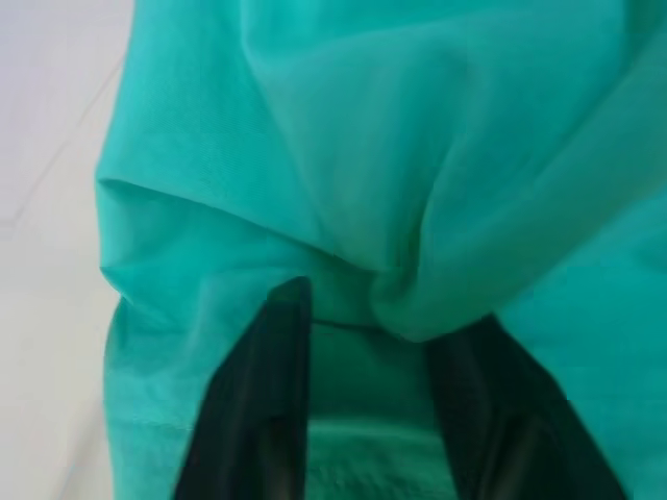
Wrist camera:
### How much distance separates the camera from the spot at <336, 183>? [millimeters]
Approx. 81mm.

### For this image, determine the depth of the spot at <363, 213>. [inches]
Approx. 3.1in.

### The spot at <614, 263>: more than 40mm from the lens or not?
Yes.

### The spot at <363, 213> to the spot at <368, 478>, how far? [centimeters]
Approx. 5.4cm.

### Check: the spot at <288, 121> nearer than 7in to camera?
Yes.

